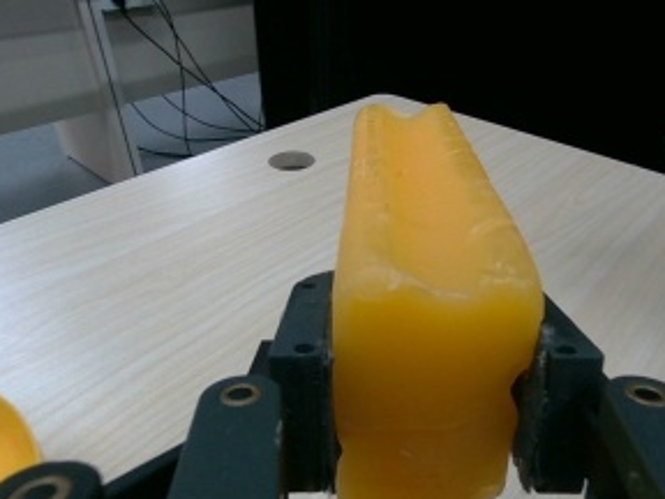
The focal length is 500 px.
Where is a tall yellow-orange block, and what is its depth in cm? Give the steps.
Location: (437, 301)
Edges: (333, 329), (539, 329)
Span in pixels = 539 − 333 = 206 px
Physical span ≈ 3.1 cm
Distance = focal length × physical span / span in pixels = 500 × 3.1 / 206 = 7.5 cm
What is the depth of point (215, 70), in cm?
168.4
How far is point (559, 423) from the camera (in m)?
0.07
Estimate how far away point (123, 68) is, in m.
1.46
